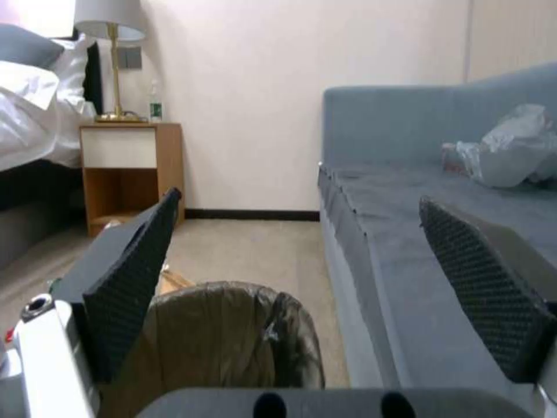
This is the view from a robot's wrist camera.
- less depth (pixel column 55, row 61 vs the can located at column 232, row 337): the can located at column 232, row 337
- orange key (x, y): not in view
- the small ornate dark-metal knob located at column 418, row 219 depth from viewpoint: no small ornate dark-metal knob visible
